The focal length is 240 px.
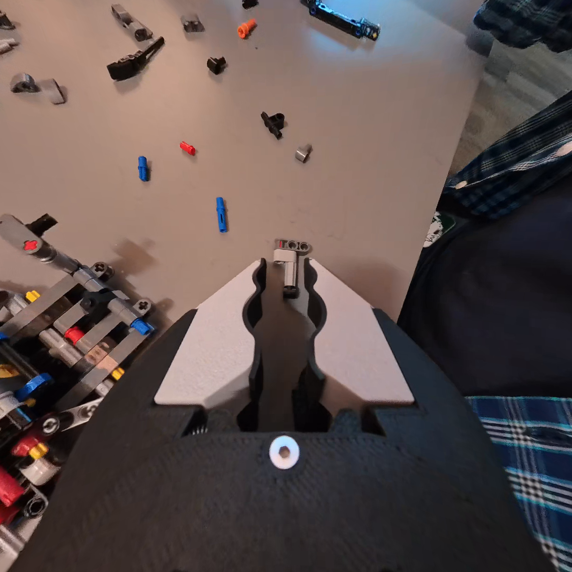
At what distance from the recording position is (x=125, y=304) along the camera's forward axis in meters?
0.124

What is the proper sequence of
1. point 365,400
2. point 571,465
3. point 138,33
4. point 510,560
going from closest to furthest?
1. point 510,560
2. point 365,400
3. point 571,465
4. point 138,33

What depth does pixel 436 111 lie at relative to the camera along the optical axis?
23.1cm

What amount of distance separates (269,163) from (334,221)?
0.219 feet

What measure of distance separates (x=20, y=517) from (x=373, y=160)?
297 mm

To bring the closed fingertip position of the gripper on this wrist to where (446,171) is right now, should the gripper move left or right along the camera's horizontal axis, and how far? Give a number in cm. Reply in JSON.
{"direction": "right", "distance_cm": 14.2}

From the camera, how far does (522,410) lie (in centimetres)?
11.9

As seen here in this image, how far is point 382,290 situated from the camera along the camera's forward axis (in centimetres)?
17.0

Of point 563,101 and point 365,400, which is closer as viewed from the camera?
point 365,400

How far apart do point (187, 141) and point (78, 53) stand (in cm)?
10.7

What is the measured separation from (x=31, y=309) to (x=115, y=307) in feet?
0.142

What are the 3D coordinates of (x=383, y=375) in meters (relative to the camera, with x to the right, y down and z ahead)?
(0.028, 0.026, 0.069)

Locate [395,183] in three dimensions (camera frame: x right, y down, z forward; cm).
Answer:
(9.0, -8.5, 19.9)

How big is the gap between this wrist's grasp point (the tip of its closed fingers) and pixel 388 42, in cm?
27.4

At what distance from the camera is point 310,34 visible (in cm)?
23.0

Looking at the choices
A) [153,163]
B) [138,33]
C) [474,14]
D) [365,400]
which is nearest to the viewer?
[365,400]

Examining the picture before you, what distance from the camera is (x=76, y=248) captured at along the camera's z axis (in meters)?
0.142

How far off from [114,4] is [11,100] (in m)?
0.111

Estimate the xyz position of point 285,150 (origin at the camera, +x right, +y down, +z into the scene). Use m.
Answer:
(0.000, -0.106, 0.188)

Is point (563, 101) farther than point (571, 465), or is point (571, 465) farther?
point (563, 101)

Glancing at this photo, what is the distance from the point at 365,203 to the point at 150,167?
0.519 feet

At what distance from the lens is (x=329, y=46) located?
0.753 ft

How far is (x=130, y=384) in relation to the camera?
0.218 feet

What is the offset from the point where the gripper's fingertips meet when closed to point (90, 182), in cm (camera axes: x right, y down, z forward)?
(-12.6, -5.1, 0.3)

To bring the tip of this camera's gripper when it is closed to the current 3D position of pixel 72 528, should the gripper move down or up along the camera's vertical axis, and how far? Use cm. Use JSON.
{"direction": "down", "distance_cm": 5.6}

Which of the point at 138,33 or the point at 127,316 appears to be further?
the point at 138,33

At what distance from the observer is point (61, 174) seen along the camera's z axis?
0.500 ft
